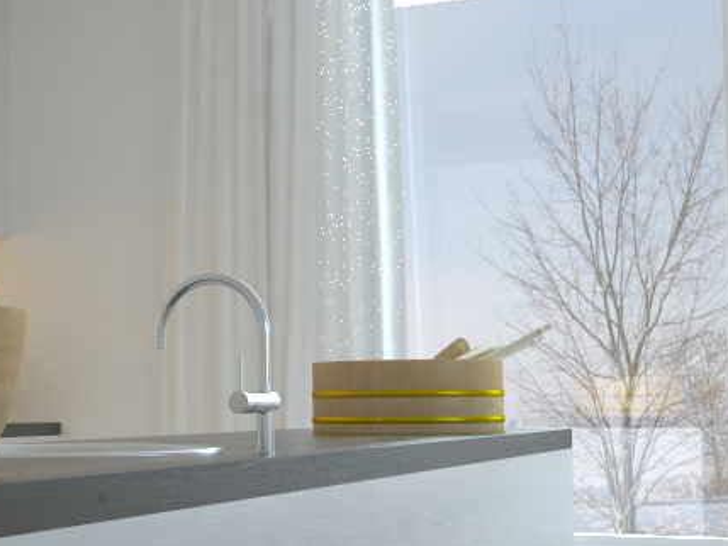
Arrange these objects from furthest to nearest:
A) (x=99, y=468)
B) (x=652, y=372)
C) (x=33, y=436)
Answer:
(x=33, y=436) → (x=652, y=372) → (x=99, y=468)

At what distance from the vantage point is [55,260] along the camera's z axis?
475 centimetres

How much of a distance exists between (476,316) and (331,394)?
1.55 meters

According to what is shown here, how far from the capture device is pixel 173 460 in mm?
1542

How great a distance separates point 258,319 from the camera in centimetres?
176

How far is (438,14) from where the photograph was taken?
4.50 meters

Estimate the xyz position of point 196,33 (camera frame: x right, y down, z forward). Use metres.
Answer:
(-0.51, -0.74, 4.59)

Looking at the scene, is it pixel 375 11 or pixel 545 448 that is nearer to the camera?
pixel 545 448

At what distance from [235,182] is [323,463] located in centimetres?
281

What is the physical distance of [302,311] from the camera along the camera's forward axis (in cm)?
436

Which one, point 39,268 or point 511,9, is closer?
point 511,9

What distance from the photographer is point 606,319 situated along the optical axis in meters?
4.28

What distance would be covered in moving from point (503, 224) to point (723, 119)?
2.14 ft

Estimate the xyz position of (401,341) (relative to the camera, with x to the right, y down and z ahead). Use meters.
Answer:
(0.10, 0.20, 4.34)

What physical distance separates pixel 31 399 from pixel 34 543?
370 centimetres

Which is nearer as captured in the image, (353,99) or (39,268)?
(353,99)

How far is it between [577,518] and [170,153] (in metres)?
1.61

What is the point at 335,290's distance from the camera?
4343 mm

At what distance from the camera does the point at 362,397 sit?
2.86m

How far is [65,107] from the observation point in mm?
4777

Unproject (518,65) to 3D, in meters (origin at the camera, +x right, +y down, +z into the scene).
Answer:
(0.44, -0.60, 4.42)

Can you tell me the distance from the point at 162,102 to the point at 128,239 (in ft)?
1.45

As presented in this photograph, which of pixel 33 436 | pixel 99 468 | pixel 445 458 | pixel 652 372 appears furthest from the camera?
pixel 33 436
